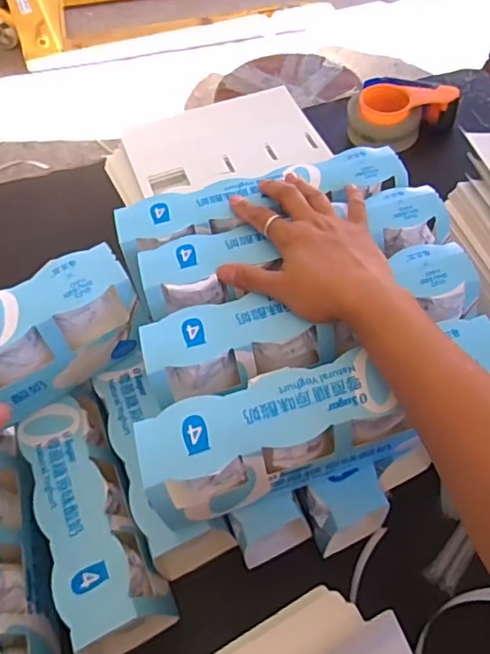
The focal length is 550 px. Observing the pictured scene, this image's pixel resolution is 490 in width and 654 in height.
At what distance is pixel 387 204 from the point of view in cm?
46.8

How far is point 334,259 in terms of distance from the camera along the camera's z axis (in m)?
0.402

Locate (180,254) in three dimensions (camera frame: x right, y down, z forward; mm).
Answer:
(-52, -62, 460)

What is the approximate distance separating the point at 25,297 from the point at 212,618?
1.022ft

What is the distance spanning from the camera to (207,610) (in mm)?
507

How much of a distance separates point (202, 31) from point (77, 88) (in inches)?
22.32

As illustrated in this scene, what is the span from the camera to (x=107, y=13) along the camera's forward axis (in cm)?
240.9

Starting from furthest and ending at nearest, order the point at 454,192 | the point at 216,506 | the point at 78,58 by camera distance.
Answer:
the point at 78,58 > the point at 454,192 > the point at 216,506

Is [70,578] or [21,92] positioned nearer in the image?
[70,578]

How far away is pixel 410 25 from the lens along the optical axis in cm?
200.8

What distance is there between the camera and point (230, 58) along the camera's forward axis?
90.54 inches

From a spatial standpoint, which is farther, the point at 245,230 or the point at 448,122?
the point at 448,122

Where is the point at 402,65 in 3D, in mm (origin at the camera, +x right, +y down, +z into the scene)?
(642, -1072, 2096)

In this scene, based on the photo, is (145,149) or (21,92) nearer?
(145,149)

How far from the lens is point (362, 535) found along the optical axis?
1.646ft

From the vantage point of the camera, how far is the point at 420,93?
2.448 feet

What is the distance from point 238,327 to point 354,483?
0.164 metres

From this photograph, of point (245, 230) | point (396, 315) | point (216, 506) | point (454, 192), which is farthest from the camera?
point (454, 192)

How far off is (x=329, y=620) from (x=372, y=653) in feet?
0.110

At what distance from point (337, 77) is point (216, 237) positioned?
854 mm

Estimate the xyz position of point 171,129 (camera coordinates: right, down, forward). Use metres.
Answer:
(-0.106, -0.289, 0.793)

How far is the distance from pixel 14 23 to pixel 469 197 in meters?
2.164

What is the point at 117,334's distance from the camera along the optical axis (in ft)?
1.602
